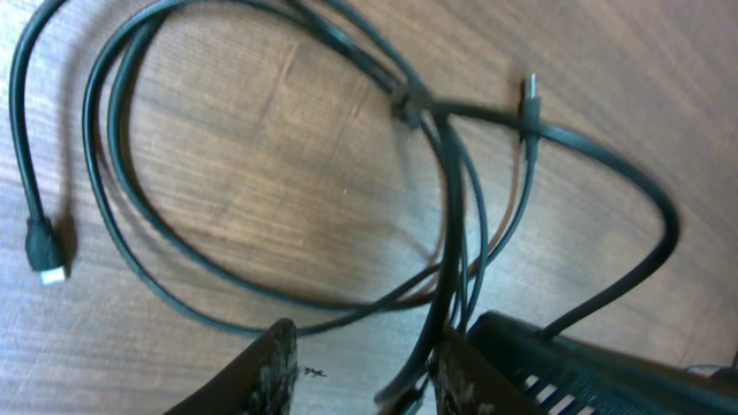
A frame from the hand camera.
How far is it from the fingertips to the plug near (44, 253)? A rough figure will do. Answer: Measured at the fingertips, my distance to the plug near (44, 253) is 13 centimeters.
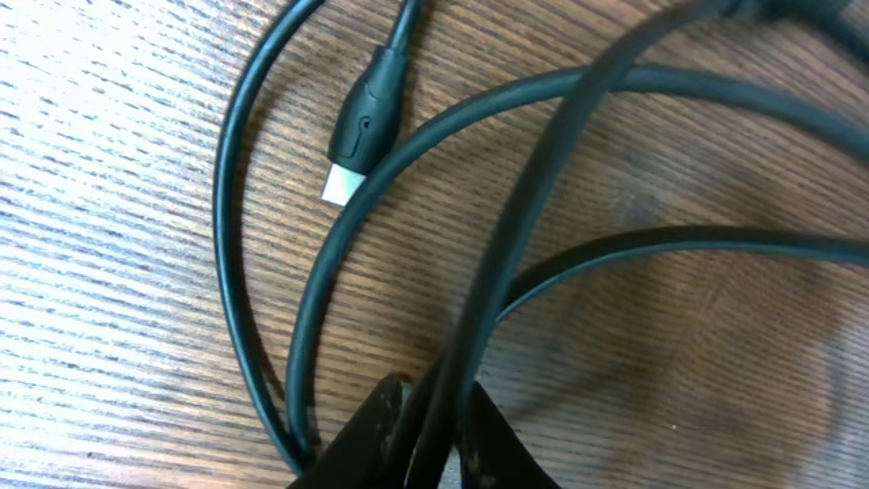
How far is it from the fingertips to the black plug near (370, 117)? A rough figure will do. Answer: Measured at the fingertips, my distance to the black plug near (370, 117) is 6 centimeters.
